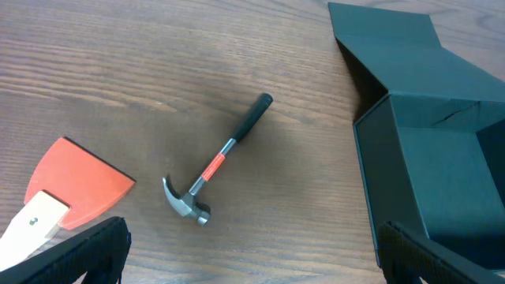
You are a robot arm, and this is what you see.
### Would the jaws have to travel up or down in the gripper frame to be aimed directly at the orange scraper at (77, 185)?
down

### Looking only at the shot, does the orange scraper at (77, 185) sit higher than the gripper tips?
yes

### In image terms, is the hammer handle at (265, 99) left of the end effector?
no

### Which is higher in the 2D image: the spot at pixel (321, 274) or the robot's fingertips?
the robot's fingertips

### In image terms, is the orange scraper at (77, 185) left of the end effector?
yes

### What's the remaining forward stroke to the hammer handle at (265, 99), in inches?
10.1 in

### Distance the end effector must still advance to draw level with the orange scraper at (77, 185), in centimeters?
14.3 cm

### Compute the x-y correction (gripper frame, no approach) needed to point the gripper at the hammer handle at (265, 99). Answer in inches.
right by 0.6 in, down by 1.0 in

